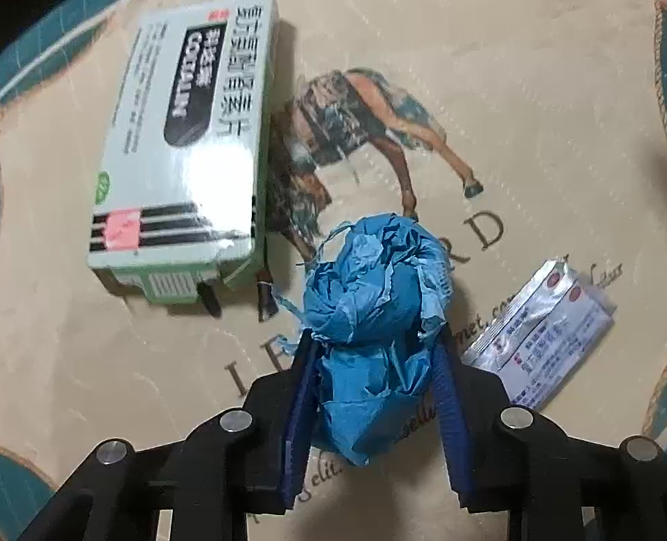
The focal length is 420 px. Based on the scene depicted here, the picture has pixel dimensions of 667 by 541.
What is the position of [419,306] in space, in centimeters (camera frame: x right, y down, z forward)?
(2.2, 1.0, 10.9)

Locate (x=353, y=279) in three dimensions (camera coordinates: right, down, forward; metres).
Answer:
(0.005, 0.002, 0.113)

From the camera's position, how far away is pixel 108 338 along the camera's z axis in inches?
5.97

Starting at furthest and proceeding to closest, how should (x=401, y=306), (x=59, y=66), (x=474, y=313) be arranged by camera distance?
(x=59, y=66) → (x=474, y=313) → (x=401, y=306)

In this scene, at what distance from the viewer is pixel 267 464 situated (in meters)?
0.074

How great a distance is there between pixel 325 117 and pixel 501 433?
0.447 ft

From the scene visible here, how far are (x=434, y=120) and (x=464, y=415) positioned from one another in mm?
120

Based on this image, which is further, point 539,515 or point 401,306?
point 401,306

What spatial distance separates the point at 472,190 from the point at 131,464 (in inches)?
5.48

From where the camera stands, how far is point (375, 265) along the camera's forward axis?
11.2 centimetres

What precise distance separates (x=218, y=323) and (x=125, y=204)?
57mm

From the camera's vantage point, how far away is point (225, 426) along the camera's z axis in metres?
0.080

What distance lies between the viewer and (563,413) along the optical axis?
124mm

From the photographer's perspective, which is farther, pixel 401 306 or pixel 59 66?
pixel 59 66

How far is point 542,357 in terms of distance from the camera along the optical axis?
12.0 centimetres

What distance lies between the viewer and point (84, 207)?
0.168 m

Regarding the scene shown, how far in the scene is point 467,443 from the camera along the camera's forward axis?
0.074 meters

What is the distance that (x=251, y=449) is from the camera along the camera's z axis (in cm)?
7.8

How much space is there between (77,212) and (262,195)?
9.6 centimetres

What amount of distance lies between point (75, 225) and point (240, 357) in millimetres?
101

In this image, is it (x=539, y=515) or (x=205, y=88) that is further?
(x=205, y=88)

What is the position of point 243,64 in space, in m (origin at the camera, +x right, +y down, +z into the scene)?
(-0.038, -0.081, 0.153)

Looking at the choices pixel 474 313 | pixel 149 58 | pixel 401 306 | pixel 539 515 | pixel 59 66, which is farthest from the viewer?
pixel 59 66
